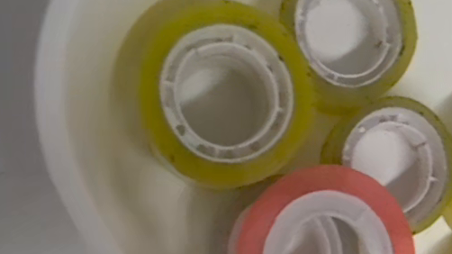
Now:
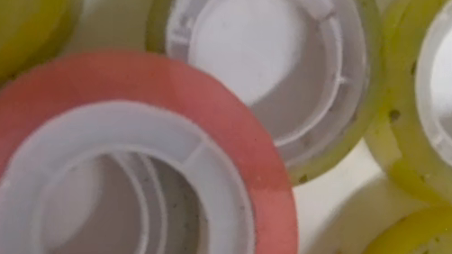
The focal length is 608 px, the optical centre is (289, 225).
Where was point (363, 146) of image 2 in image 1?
[443, 215]
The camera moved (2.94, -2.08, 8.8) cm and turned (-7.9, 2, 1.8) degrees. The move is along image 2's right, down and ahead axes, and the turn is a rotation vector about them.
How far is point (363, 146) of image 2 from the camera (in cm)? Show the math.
Same point in image 1: (443, 215)
Lens distortion: small, but non-square pixels can throw off triangulation
Depth by eye ≈ 12.6 cm
